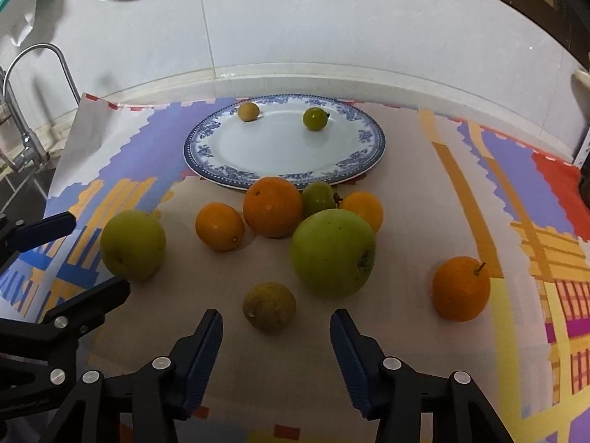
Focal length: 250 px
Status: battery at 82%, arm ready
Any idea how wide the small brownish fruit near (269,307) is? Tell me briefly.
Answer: Probably around 0.028 metres.
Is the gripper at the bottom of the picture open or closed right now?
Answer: It is open, with a clear gap between its fingers.
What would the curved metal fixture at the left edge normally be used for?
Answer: Running water into the sink
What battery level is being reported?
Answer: 82%
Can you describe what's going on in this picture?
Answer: Several orange, green and brownish fruits are spread over a surface with a colourful patterned covering, and two more small ones sit on an oval white plate with a blue floral rim. Black gripper fingers reach in from the bottom and left. Behind it all is a pale tiled wall, with a metal faucet and part of a sink on the left.
